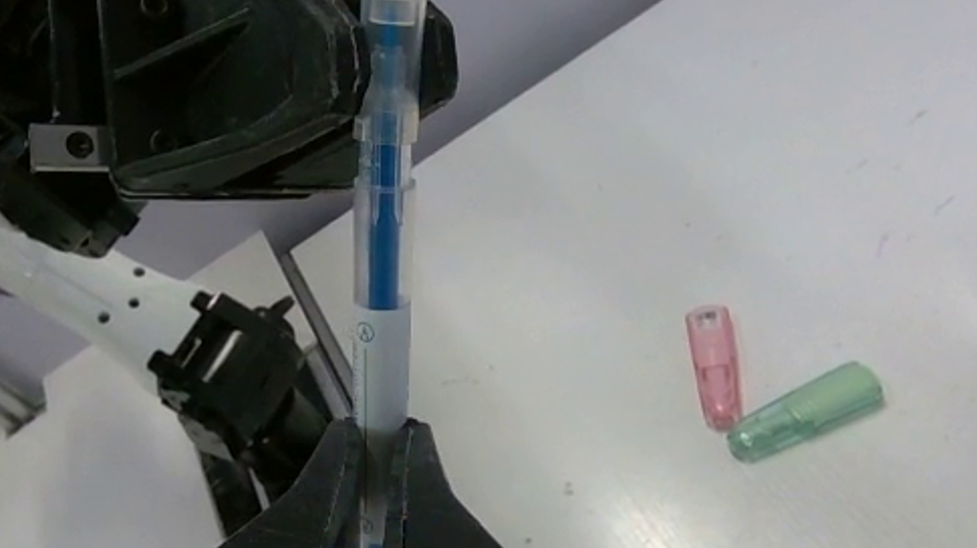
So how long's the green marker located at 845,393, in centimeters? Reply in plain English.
Around 8.5 cm, longest side.
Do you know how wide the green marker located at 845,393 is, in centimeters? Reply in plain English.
Something like 2.7 cm.
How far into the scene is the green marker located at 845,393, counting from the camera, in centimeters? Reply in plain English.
42.8 cm from the camera.
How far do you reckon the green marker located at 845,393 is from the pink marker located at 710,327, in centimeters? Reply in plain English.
I'd say 8.9 cm.
